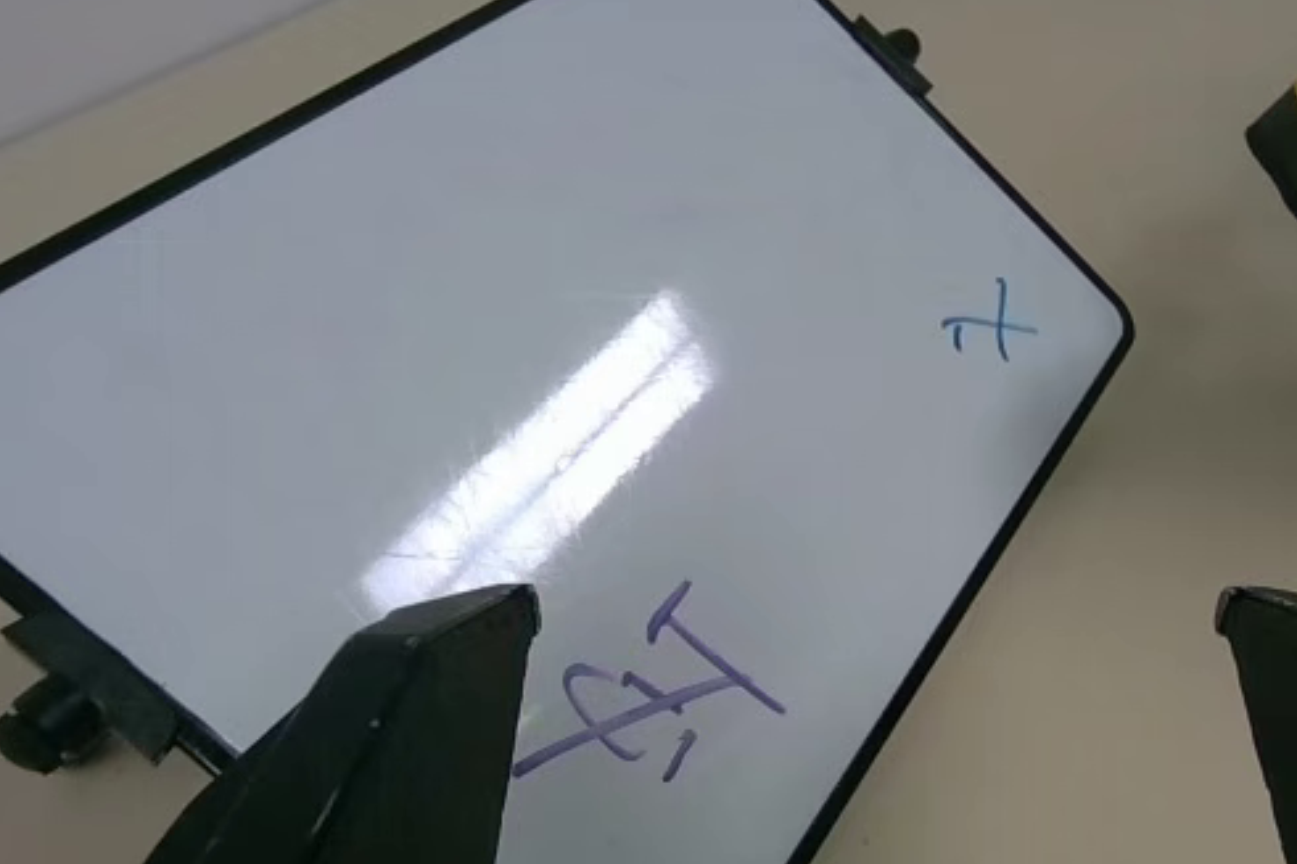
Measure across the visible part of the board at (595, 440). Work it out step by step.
True span ~ 20.6 cm
Opposite edges: (237, 143), (905, 698)
Apparent span = sqrt((905 - 237)**2 + (698 - 143)**2) = 868 px
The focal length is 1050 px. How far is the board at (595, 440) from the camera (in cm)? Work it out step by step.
Depth = focal length * true span / apparent span = 1050 * 20.6 / 868 = 24.9 cm
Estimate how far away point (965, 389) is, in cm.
31.9
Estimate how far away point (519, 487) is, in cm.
23.6
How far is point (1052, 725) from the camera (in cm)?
26.8
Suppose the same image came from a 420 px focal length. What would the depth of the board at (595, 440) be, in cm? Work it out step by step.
Depth = focal length * true span / apparent span = 420 * 20.6 / 868 = 10.0 cm
